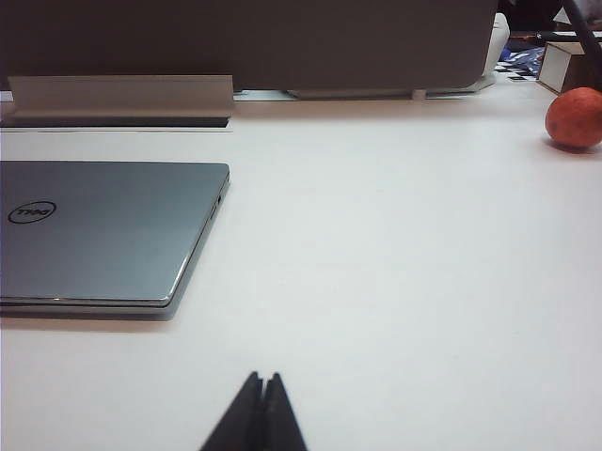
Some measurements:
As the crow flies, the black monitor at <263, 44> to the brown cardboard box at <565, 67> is 53.9 cm.
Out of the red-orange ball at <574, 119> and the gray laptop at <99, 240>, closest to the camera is the gray laptop.
